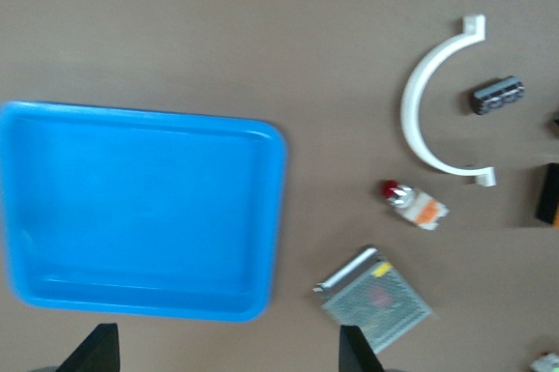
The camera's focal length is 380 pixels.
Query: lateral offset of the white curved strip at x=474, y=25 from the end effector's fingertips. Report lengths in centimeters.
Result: right: 25.2 cm
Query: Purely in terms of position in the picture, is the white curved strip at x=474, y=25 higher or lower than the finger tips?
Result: higher
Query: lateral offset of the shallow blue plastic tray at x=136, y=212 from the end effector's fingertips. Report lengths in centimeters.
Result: left: 13.9 cm
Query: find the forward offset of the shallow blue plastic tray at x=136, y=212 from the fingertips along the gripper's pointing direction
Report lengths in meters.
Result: 0.319 m
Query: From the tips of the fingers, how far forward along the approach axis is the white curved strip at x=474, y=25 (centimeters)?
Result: 26.3 cm
